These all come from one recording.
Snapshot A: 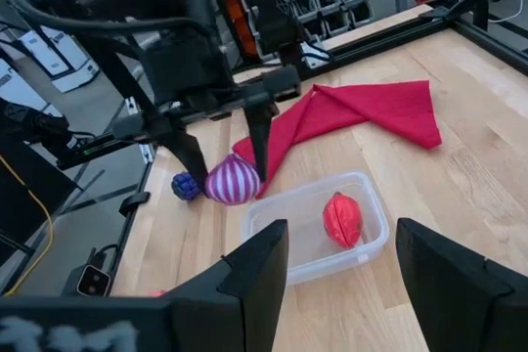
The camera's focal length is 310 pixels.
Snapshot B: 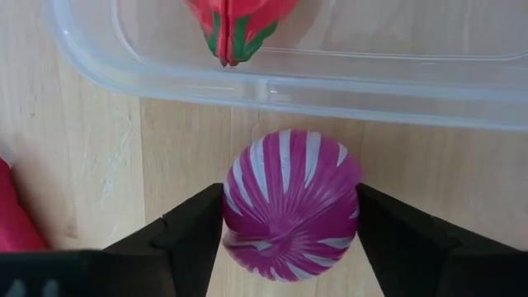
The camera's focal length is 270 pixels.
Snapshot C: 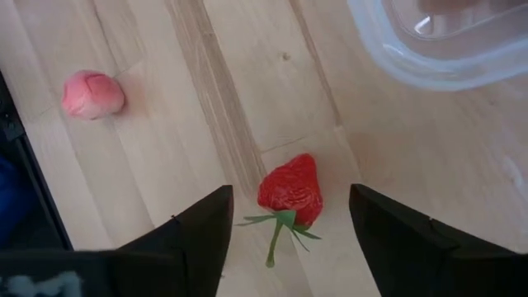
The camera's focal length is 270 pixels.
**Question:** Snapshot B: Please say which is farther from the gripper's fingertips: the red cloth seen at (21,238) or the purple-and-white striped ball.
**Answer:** The red cloth

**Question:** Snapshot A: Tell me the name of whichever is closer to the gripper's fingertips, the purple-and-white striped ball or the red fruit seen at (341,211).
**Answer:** The purple-and-white striped ball

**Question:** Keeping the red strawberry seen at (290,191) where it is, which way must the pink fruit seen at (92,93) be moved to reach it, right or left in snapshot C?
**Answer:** Right

